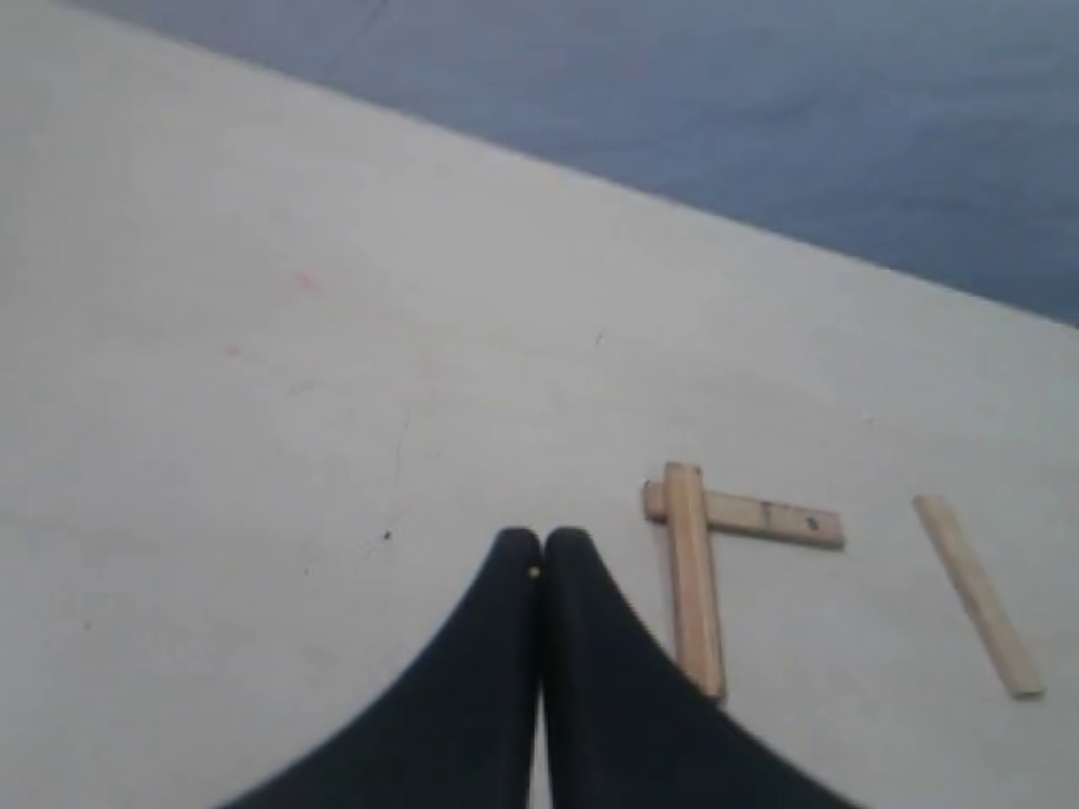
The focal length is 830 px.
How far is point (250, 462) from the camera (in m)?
0.354
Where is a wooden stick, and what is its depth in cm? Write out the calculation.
Position in the image: (980, 597)
Endpoints: (928, 496), (1030, 696)
Apparent size = √((1030 - 928)² + (696 - 496)²) = 225 px
Actual size ≈ 11.4 cm
Depth = focal length · actual size / apparent size = 830 · 11.4 / 225 = 42.1 cm
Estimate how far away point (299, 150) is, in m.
0.499
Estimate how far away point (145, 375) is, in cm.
36.4
